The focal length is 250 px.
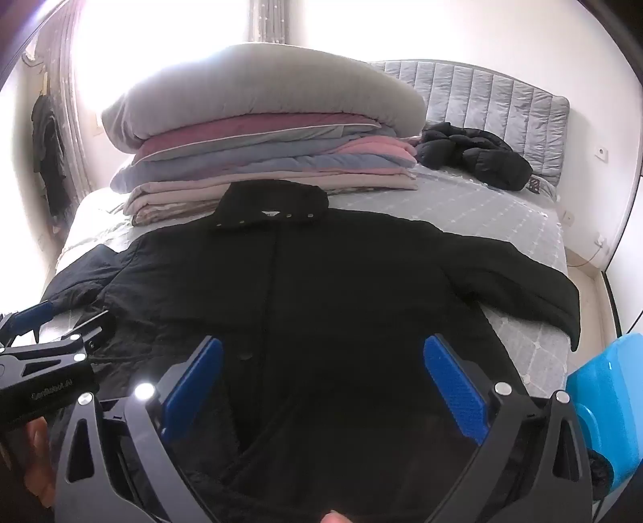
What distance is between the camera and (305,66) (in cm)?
50.7

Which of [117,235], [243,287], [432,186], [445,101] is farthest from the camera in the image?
[445,101]

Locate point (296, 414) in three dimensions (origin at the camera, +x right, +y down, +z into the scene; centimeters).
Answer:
(-2.7, 14.6, 21.2)

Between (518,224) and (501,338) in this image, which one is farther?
(518,224)

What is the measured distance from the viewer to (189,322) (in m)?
0.302

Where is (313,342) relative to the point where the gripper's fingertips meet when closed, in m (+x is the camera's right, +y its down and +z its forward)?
(-0.014, 0.056, 0.159)

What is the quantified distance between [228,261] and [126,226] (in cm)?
53.6

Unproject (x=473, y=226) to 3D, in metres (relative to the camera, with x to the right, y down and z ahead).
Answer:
(0.427, -0.113, 0.612)

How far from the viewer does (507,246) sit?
1.458 feet

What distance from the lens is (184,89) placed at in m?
0.437

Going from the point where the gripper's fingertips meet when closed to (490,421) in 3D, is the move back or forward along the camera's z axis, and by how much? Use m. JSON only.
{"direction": "back", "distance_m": 0.076}

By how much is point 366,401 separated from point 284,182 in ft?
1.880

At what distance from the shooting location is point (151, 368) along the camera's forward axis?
0.228 metres

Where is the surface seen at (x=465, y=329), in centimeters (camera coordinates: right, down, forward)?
(19.9, 8.9, 29.9)

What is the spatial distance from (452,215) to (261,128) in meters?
0.604

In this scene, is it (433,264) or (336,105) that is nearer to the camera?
(433,264)

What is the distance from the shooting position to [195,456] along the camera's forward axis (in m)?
0.154

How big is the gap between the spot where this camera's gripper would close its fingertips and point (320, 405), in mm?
138

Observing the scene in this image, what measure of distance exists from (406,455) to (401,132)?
2.923 ft

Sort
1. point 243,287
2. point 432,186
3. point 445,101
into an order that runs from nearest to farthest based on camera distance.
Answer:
point 243,287 < point 432,186 < point 445,101

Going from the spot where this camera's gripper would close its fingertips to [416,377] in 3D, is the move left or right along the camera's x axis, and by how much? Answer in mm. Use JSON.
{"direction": "right", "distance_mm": 104}

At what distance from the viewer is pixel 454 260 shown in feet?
1.330

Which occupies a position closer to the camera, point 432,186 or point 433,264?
point 433,264

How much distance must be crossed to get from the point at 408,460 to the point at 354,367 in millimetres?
123

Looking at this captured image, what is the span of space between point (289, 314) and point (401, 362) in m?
0.157

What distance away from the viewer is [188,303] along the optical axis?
33.1cm

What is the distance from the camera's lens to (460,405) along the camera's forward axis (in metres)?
0.072
